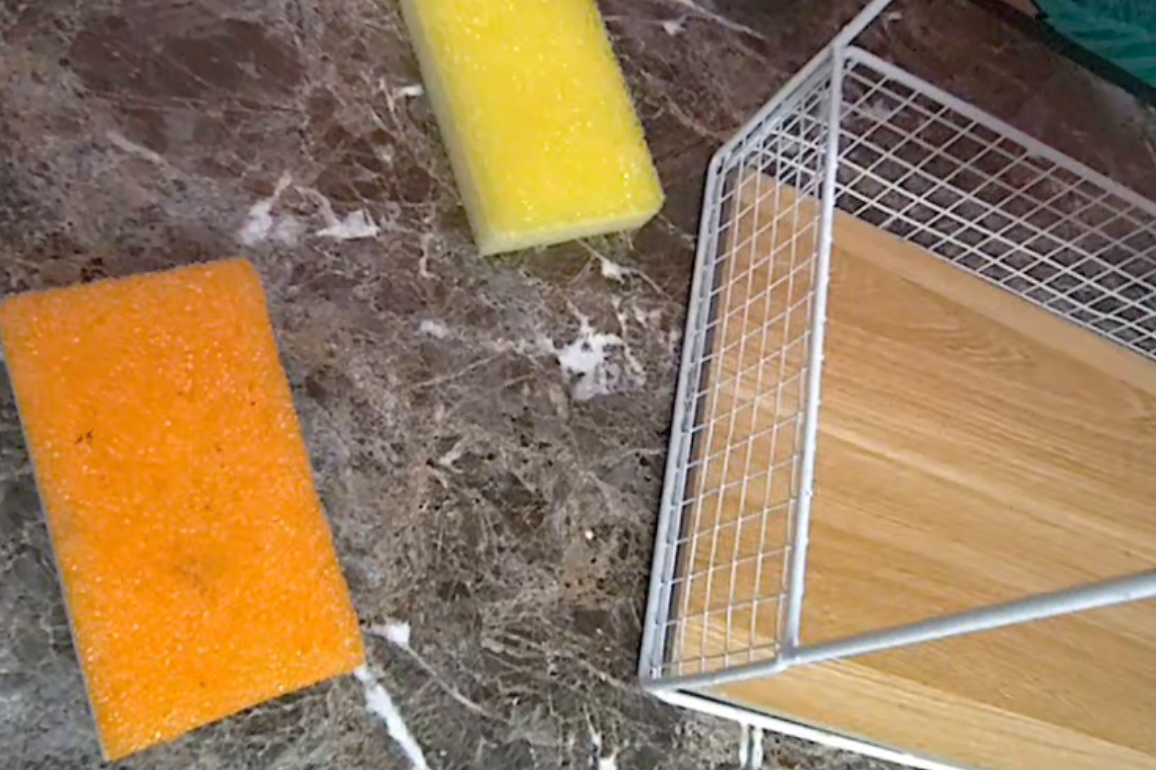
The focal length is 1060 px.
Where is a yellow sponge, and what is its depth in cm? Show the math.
Pixel: (524, 80)
Edges: (431, 101), (609, 43)
Size in the image = √((609 − 431)² + (101 − 43)²) = 187 px
Real size ≈ 7.0 cm
Depth = focal length × real size ÷ size in the image = 1060 × 7.0 ÷ 187 = 39.7 cm
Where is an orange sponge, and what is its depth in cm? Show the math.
Pixel: (189, 530)
Edges: (120, 279), (237, 709)
Size in the image = √((237 − 120)² + (709 − 279)²) = 446 px
Real size ≈ 11.5 cm
Depth = focal length × real size ÷ size in the image = 1060 × 11.5 ÷ 446 = 27.3 cm
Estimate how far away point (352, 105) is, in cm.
36.3
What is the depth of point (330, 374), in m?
0.333
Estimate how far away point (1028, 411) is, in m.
0.446
